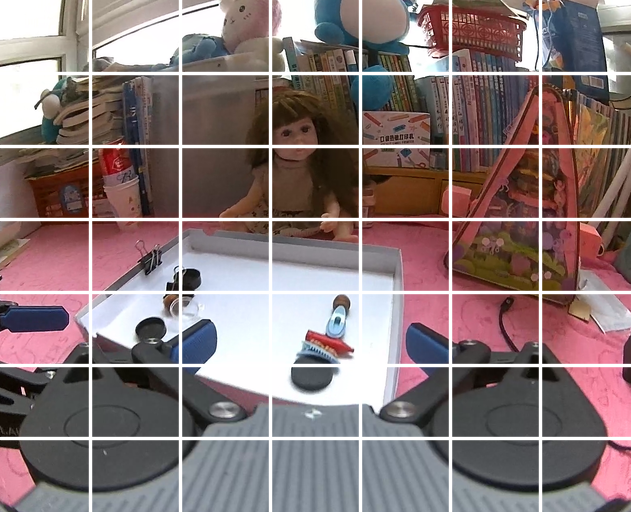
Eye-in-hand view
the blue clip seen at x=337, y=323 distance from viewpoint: 28.1 centimeters
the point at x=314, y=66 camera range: 48.0 centimeters
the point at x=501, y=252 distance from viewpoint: 31.5 centimeters
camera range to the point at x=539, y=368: 6.8 centimeters
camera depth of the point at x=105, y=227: 54.4 centimeters
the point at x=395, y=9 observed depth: 42.0 centimeters
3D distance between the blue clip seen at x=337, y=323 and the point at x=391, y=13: 55.6 centimeters
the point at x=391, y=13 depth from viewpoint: 42.1 centimeters
